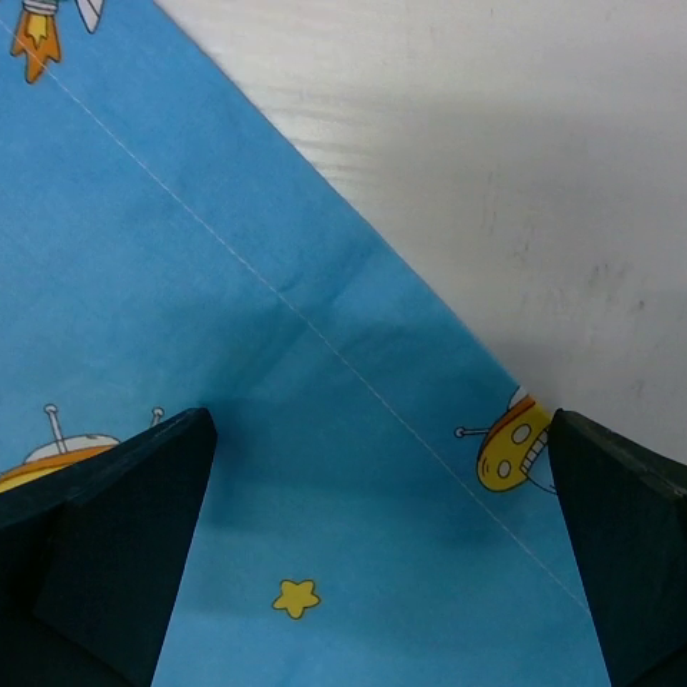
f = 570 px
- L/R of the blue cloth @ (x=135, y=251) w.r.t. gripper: left
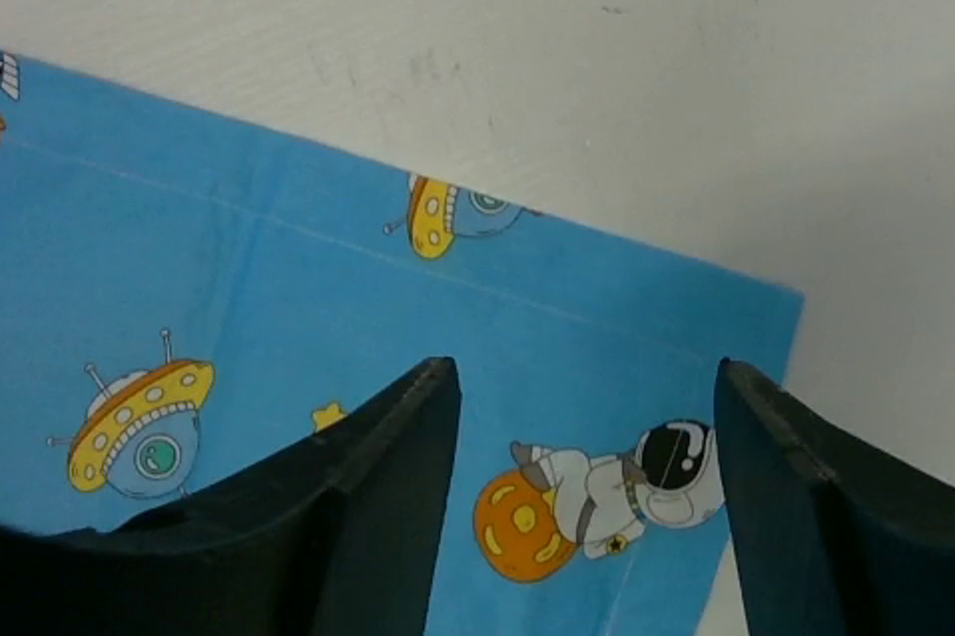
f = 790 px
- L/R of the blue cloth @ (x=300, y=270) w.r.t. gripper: left
